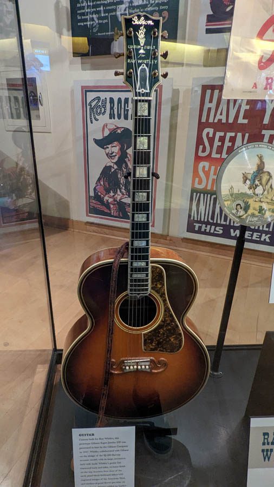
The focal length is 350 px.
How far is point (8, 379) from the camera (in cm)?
111.2
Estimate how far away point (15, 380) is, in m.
1.125
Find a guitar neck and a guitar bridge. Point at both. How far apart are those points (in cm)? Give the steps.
Guitar neck: pixel (141, 200), depth: about 86.9 cm
Guitar bridge: pixel (138, 365), depth: about 95.3 cm
Difference in the image plane: about 43.4 cm
Depth difference = 95.3 - 86.9 = 8.4 cm
Straight-line distance = sqrt(difference in the image plane^2 + depth difference^2) = sqrt(43.4^2 + 8.4^2) = 44.2 cm
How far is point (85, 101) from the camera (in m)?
1.189
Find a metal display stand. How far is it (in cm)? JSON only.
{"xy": [228, 302], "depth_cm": 111.5}
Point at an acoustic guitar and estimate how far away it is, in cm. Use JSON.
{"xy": [142, 284], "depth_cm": 89.6}
